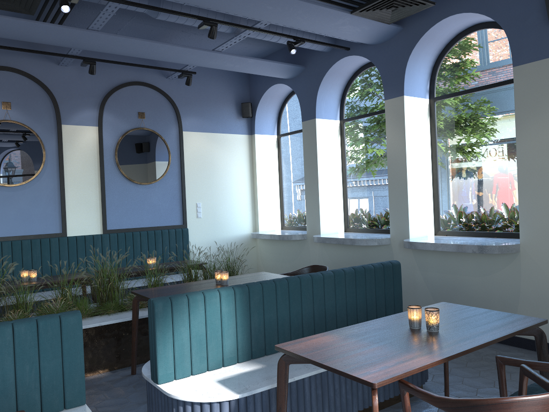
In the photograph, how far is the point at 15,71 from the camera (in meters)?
6.16

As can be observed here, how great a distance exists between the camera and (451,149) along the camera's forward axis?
18.6 feet

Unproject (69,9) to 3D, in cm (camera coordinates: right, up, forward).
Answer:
(-183, 175, 424)

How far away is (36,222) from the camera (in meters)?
6.29

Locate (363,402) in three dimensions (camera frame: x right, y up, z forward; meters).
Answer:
(0.60, -1.33, 3.21)

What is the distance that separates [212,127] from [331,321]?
4983mm

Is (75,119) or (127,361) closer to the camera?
(127,361)

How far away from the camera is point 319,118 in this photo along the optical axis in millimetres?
6910

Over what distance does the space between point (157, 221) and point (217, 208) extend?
3.50 ft

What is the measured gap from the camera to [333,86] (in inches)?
272

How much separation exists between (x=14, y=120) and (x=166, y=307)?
4632mm

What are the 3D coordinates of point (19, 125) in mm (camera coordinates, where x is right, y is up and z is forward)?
(-3315, 1049, 6183)

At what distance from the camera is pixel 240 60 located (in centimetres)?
642

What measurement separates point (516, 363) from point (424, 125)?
4.03 metres

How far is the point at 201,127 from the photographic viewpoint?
7.72m

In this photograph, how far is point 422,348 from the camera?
2.31m

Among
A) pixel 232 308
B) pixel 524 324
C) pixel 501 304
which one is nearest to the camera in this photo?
pixel 524 324

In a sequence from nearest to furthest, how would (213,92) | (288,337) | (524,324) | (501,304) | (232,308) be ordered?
1. (524,324)
2. (232,308)
3. (288,337)
4. (501,304)
5. (213,92)

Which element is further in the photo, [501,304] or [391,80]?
[391,80]

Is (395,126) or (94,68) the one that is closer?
(395,126)

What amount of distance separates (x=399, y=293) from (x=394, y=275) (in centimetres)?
17

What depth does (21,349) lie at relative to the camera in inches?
93.8

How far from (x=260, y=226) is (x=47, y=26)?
176 inches
